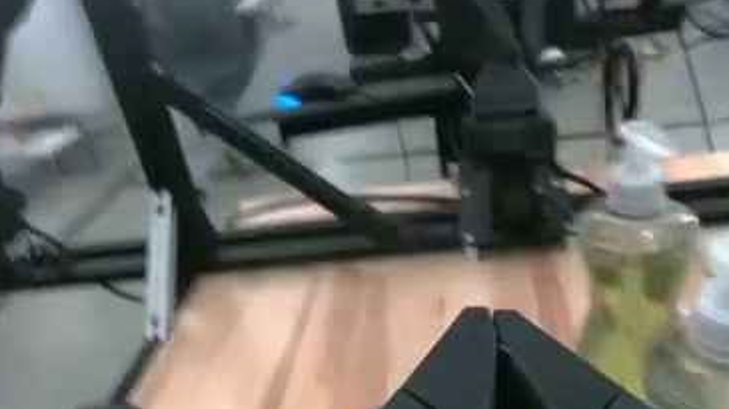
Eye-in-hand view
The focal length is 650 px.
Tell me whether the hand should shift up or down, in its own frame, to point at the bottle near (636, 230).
down
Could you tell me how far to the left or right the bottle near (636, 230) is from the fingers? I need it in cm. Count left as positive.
-9.4
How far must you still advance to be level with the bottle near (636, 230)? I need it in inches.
8.3
